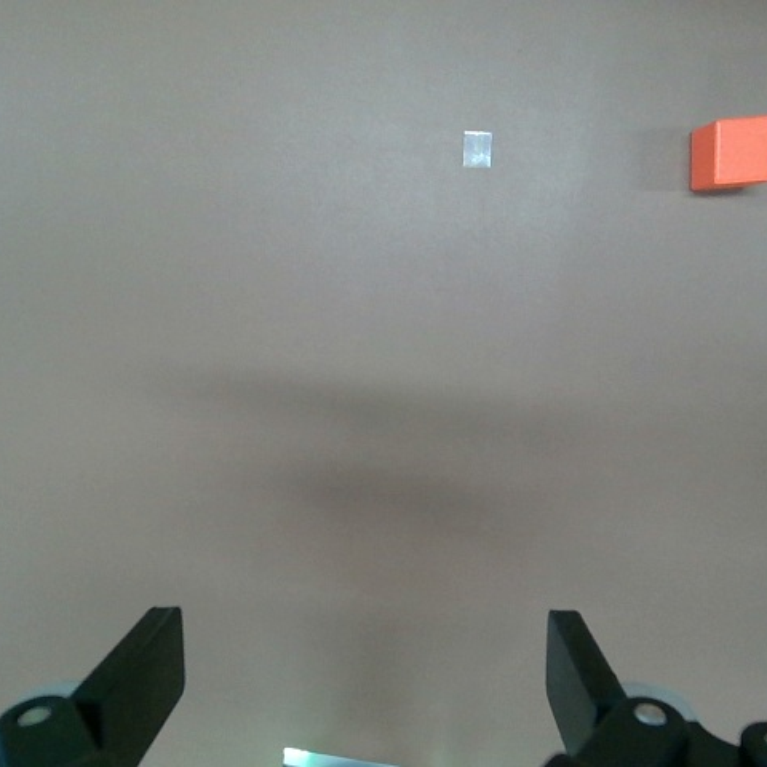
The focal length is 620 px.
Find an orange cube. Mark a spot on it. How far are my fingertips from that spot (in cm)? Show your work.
Where the fingertips would meet: at (367, 624), depth ≈ 16.4 cm
Orange cube: at (737, 147), depth ≈ 49.2 cm
Ahead = object depth - fingertip depth = 49.2 - 16.4 = 32.8 cm
Right of the fingertips ≈ 27.6 cm
Down from the fingertips ≈ -25.7 cm
Straight-line distance = √(ahead² + right² + down²) = √(32.8² + 27.6² + (-25.7)²) = 50.0 cm
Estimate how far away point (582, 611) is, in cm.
63.5
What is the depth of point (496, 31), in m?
0.53
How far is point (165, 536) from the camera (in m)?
0.64
